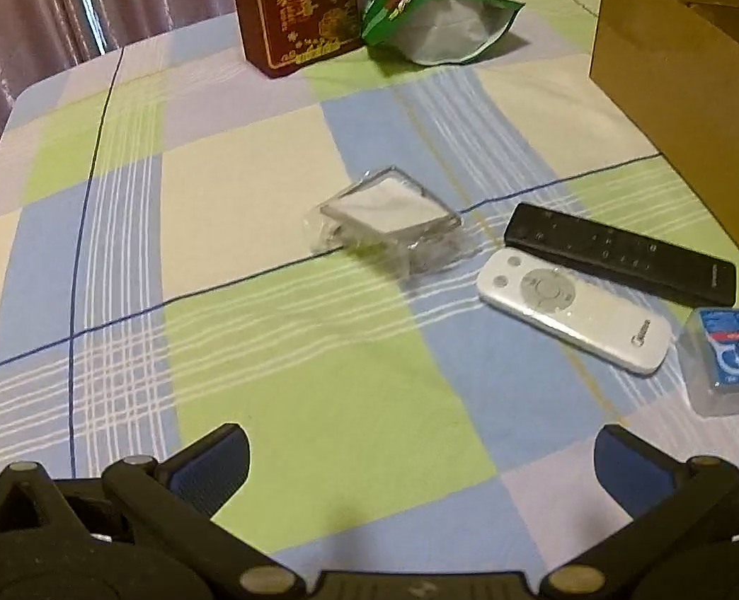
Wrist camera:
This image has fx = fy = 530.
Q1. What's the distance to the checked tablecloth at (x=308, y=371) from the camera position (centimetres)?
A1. 27.2 centimetres

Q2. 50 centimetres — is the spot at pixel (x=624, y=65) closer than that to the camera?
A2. yes

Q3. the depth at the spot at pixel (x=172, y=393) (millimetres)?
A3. 271 millimetres

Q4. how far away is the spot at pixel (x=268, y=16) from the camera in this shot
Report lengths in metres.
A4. 0.404 metres

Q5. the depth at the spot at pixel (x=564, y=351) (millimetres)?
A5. 263 millimetres

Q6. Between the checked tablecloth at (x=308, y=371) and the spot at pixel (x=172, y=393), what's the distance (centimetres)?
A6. 7.7 centimetres

